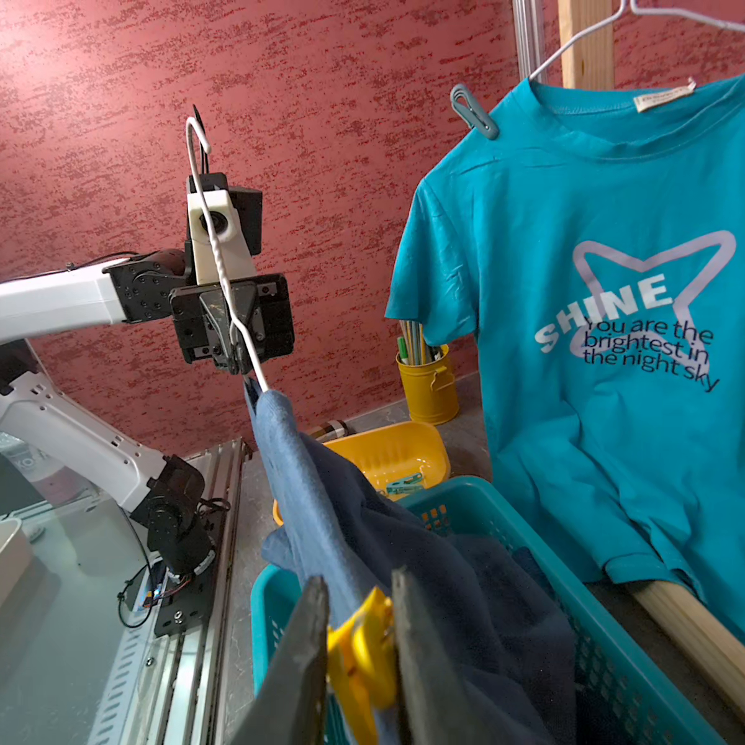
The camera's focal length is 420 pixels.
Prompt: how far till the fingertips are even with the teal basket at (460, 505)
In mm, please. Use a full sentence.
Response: Measured along the approach axis, the fingertips are short of the teal basket at (460, 505) by 281 millimetres.

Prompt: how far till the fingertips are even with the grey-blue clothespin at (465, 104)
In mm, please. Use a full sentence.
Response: Measured along the approach axis, the fingertips are short of the grey-blue clothespin at (465, 104) by 407 millimetres.

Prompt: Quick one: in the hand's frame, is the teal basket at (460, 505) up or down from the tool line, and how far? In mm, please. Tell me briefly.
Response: It's 242 millimetres down in the gripper's frame.

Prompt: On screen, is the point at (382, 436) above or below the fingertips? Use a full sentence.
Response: In the photo, the point at (382, 436) is above the fingertips.

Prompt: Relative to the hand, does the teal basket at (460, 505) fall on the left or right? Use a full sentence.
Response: To center on the teal basket at (460, 505), the arm must translate right.

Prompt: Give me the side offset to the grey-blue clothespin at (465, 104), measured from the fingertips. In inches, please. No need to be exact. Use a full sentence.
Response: The lateral move that lines the hand up with the grey-blue clothespin at (465, 104) is 4 inches to the right.

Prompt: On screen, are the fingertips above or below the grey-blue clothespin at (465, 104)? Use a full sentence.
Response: In the frame, the fingertips are below the grey-blue clothespin at (465, 104).

